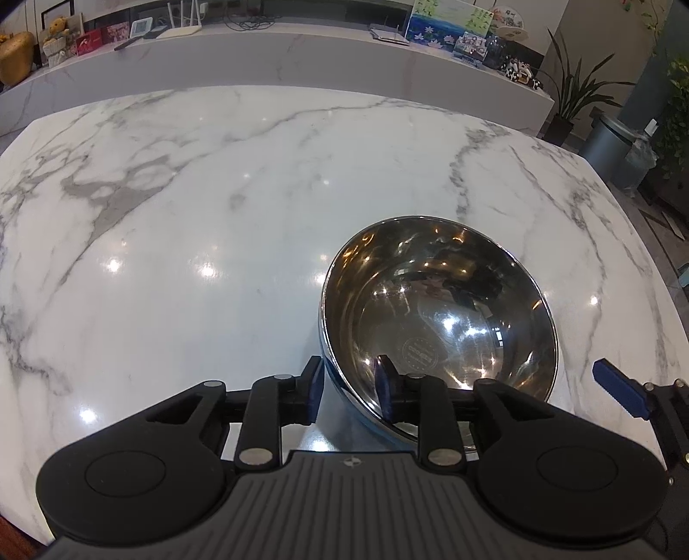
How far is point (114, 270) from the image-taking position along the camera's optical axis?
204 millimetres

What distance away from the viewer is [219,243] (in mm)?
236

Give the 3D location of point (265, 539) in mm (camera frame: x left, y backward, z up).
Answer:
(14, -39, -41)

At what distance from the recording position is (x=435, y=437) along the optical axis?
0.222 feet

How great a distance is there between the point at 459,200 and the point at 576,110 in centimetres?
168.1

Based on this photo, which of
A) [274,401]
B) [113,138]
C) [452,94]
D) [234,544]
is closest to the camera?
[234,544]

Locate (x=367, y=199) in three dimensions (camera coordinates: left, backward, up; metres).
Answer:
(-0.015, -0.292, 0.082)

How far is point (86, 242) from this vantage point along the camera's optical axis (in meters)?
0.21

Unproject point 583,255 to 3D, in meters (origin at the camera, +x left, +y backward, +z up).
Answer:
(-0.285, -0.319, 0.040)

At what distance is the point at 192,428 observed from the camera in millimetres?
67

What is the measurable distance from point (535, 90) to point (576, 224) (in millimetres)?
1361

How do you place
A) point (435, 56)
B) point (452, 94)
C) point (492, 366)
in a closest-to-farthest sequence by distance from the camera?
point (492, 366) < point (435, 56) < point (452, 94)

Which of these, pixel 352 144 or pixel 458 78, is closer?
pixel 352 144

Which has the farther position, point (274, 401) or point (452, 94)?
point (452, 94)

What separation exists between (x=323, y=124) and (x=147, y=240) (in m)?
0.25

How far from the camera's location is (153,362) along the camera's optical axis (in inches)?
6.93

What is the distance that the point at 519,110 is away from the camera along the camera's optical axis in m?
1.24

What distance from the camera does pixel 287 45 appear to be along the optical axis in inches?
40.21

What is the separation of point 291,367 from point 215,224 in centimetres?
13.6

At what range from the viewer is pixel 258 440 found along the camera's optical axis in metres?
0.07

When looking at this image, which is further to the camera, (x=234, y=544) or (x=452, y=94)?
(x=452, y=94)

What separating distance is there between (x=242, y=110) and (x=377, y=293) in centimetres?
33.2

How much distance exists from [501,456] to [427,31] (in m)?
1.68
